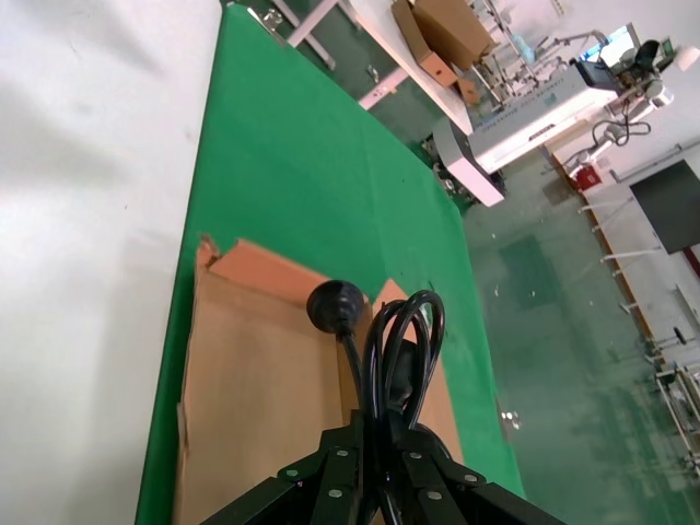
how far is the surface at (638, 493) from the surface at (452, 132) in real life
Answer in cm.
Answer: 353.9 cm.
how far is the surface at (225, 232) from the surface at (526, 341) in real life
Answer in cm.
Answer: 324.7 cm.
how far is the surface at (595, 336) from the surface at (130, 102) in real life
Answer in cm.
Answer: 532.6 cm.
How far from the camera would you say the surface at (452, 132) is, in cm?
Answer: 280.6 cm.
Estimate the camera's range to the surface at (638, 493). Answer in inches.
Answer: 146.3 in.
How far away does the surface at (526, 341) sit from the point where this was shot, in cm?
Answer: 326.2 cm.
